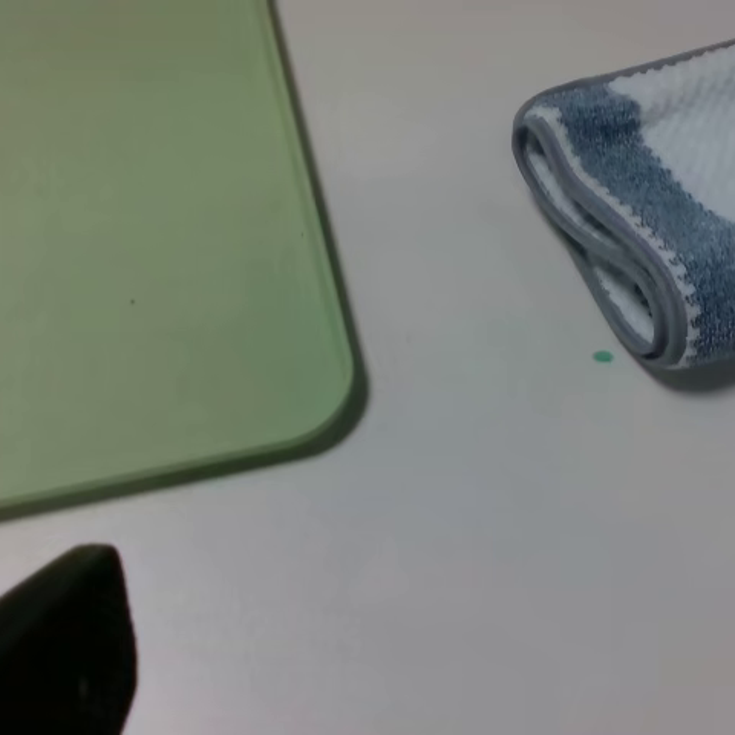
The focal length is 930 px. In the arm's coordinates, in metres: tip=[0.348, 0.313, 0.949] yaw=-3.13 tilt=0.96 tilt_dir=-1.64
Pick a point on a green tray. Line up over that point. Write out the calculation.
Green tray: pixel (140, 247)
Where the gripper would land: below the image
Offset right in the image ~ -0.124 m
Offset up in the image ~ 0.225 m
Image right, in the arm's axes = (cos(yaw), sin(yaw)) = (cos(-3.13), sin(-3.13)) = (-1.000, -0.012)
Image up, in the arm's axes = (-sin(yaw), cos(yaw)) = (0.012, -1.000)
Move = offset right * image right + offset up * image up = -0.124 * (-1.000, -0.012) + 0.225 * (0.012, -1.000) = (0.127, -0.224) m
Target = tip + move = (0.348, 0.313) + (0.127, -0.224) = (0.475, 0.089) m
Distance to move = sqrt(0.127**2 + (-0.224)**2) = 0.257 m
Already lined up (within 0.02 m)? 0.257 >= 0.02, so no
